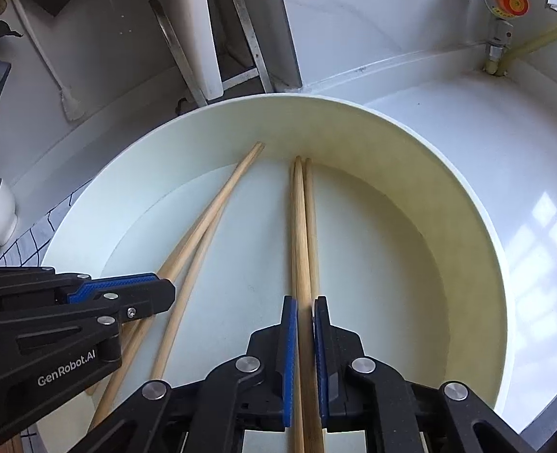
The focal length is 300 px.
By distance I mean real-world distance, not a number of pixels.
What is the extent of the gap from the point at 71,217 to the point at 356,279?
0.216 metres

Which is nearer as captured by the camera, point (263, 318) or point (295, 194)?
point (263, 318)

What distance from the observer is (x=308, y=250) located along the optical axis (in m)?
0.181

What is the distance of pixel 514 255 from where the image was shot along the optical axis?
0.169 metres

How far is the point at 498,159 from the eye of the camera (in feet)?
0.720

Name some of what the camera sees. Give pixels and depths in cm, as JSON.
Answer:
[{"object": "chopstick", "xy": [298, 242], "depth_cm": 17.9}]

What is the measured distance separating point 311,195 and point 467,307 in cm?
12.7

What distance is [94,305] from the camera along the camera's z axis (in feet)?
0.325

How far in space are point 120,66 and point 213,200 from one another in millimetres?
360

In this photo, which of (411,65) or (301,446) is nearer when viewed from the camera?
(301,446)

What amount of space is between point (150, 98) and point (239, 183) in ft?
1.102

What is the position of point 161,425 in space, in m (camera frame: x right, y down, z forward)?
(-0.029, 0.046, 0.054)

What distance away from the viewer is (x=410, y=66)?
278 millimetres

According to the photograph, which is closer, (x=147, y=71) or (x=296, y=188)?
(x=296, y=188)

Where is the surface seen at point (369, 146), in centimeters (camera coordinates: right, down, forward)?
(5.9, -5.3, 18.2)

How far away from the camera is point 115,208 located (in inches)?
8.84

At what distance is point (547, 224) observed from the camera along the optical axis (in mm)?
172

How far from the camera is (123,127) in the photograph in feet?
1.390
